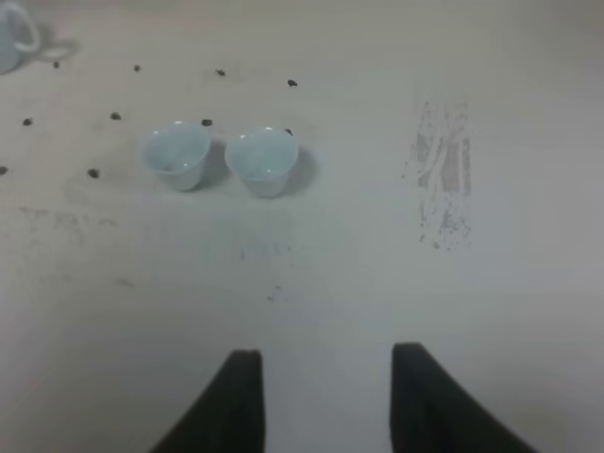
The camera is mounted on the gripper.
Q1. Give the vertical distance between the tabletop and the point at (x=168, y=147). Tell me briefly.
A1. It's 2.9 cm up.

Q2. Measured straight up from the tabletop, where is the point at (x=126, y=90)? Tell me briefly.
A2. Its height is 0.0 cm.

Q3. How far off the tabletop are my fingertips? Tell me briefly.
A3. The drop is 24.1 cm.

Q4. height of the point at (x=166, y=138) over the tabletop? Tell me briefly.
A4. It's 3.7 cm up.

